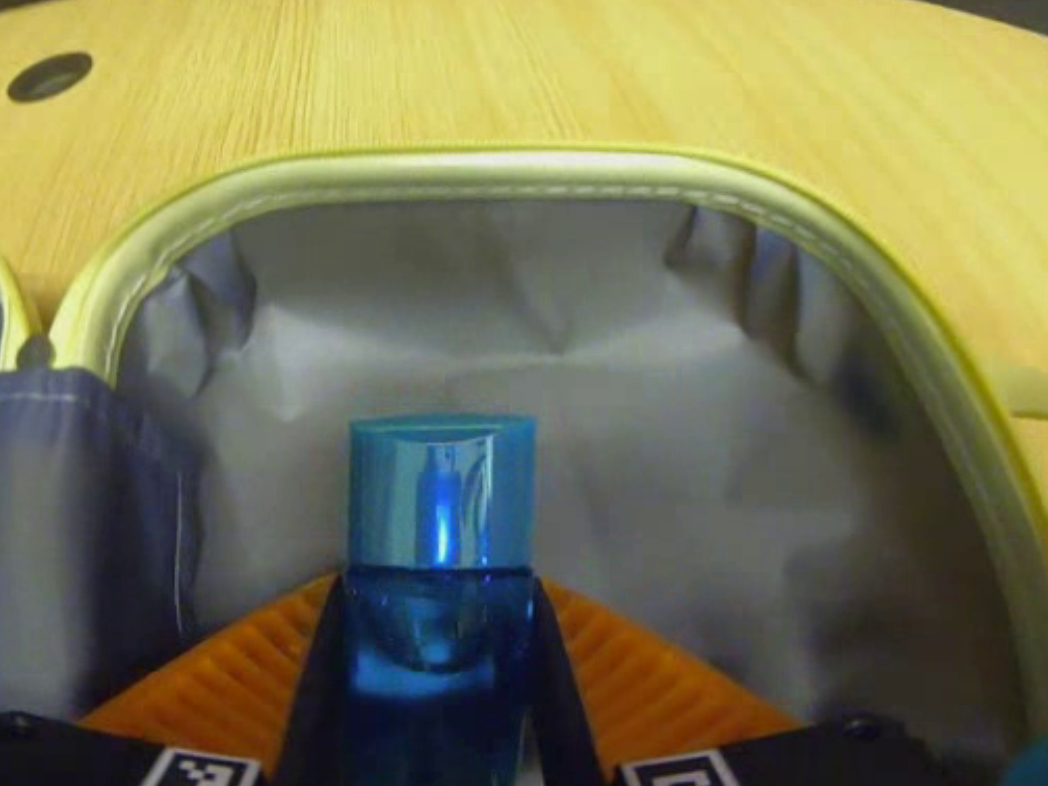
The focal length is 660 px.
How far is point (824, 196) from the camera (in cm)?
17.7
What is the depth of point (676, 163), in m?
0.18
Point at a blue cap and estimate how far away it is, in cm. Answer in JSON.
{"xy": [437, 462], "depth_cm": 13.5}
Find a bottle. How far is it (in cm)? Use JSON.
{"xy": [437, 583], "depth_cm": 12.5}
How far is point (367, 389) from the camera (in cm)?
20.0
